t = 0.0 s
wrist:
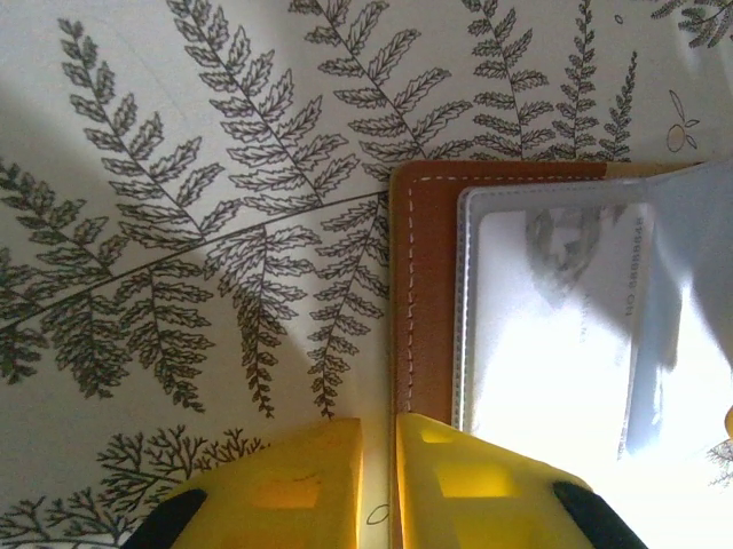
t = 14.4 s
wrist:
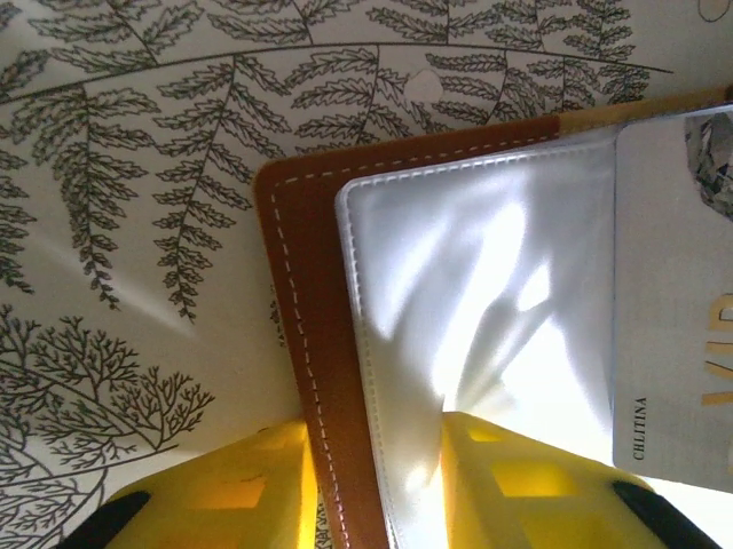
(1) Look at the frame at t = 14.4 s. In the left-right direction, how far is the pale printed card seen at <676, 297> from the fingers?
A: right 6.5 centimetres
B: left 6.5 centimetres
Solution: A
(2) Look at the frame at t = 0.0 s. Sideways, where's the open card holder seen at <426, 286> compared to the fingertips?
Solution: right 1.0 centimetres
